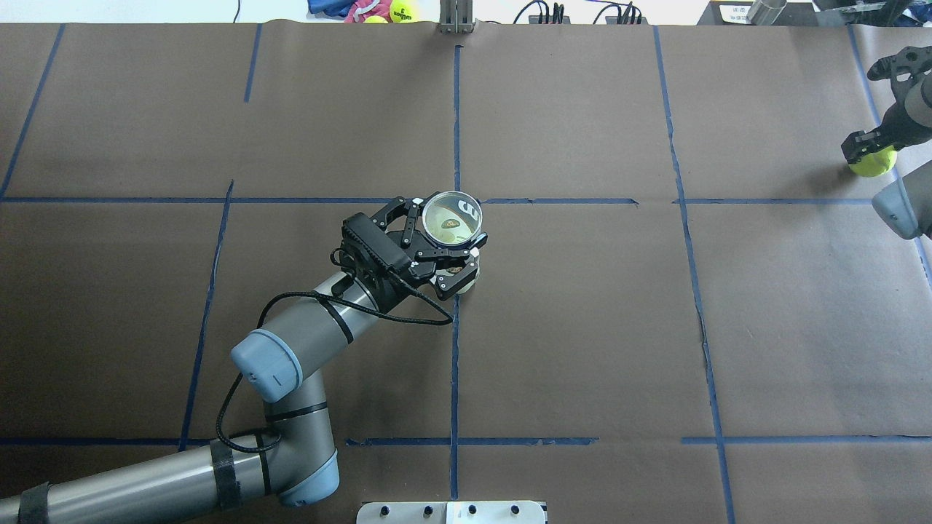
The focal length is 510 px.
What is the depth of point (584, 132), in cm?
94.6
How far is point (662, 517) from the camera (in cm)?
72.2
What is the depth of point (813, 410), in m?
0.779
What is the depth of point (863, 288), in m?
0.851
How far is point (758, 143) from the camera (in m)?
0.939
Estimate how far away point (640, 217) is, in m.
0.891
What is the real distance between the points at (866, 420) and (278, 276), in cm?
94.8
